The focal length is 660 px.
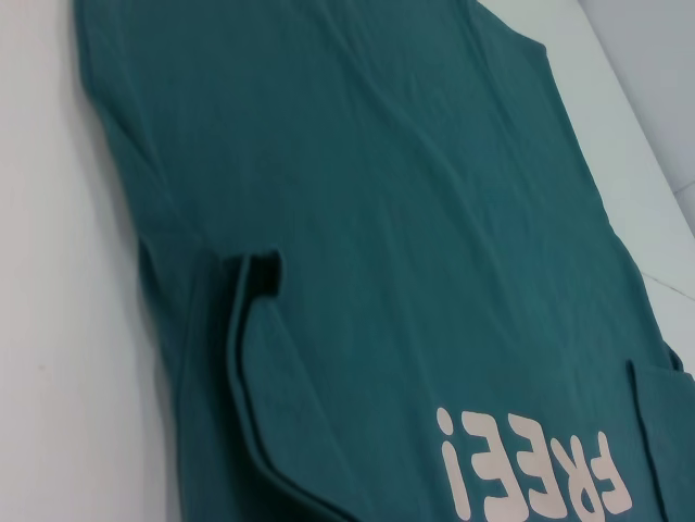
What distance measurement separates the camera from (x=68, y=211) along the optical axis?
0.765 feet

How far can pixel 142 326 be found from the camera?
0.231 m

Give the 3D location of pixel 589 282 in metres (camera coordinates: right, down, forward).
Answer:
(0.198, 0.013, 0.532)

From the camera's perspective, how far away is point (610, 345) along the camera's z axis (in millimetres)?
499

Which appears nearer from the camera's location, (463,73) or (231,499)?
(231,499)

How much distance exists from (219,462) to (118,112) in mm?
141

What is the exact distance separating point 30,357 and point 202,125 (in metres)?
0.141

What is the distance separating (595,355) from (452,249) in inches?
5.96

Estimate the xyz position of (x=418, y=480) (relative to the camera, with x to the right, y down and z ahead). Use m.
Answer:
(0.033, 0.092, 0.285)

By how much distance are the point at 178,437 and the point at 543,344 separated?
11.04 inches

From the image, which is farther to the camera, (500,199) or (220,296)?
(500,199)

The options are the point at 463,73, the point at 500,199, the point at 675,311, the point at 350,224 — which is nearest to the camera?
the point at 350,224

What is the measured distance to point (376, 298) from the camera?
0.328 m

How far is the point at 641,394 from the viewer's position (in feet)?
1.607

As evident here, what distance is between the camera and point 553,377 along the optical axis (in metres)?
0.415

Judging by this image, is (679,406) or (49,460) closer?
(49,460)

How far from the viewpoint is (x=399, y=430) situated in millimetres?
291

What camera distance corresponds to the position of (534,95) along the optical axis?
2.183 ft

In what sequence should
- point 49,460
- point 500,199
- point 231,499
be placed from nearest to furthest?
point 49,460
point 231,499
point 500,199

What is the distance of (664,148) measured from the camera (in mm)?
951

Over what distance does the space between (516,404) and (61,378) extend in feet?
0.829

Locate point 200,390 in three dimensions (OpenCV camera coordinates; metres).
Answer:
(-0.047, 0.042, 0.222)

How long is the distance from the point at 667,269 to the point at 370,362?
0.540 m
